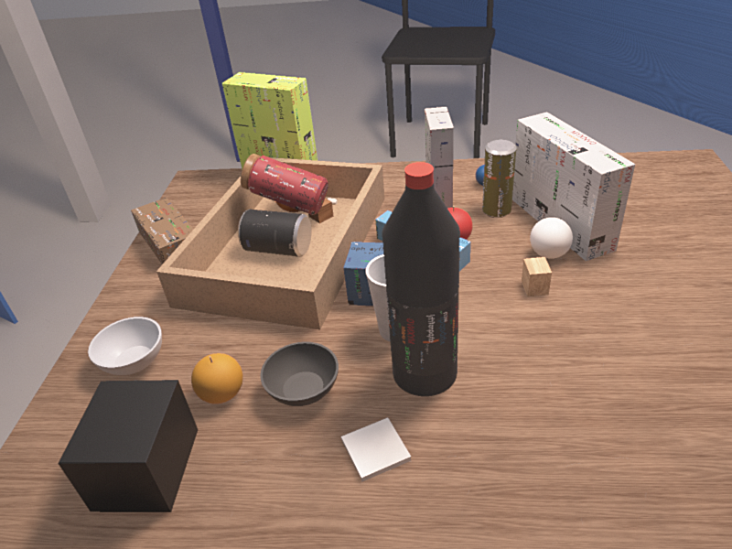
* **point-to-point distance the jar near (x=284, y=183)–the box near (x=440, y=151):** 10.8 inches
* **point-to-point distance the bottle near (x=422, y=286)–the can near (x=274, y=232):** 16.1 inches
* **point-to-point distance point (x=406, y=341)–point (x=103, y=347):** 18.0 inches
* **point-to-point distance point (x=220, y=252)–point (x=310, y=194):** 7.8 inches
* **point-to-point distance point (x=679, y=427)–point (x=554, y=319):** 8.8 inches
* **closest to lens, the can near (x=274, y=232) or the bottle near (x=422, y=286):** The bottle
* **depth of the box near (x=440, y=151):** 40.2 inches
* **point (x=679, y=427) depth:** 28.4 inches
